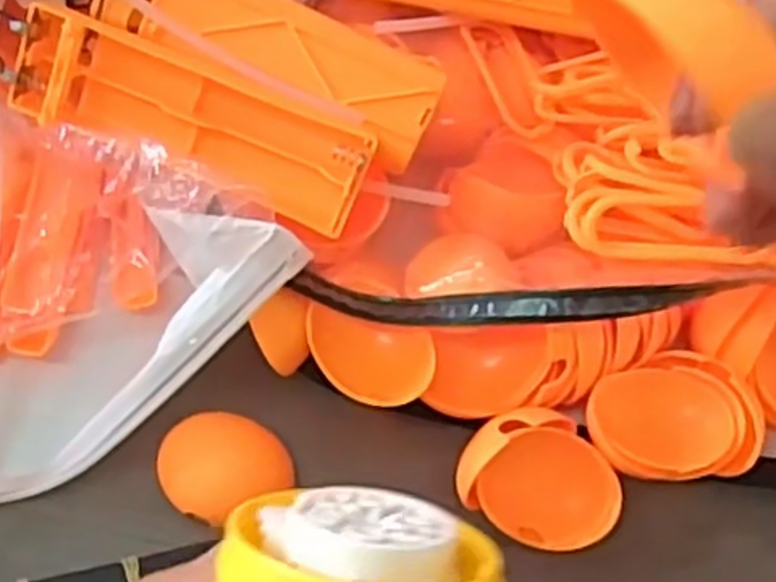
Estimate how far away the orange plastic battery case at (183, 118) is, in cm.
29.6
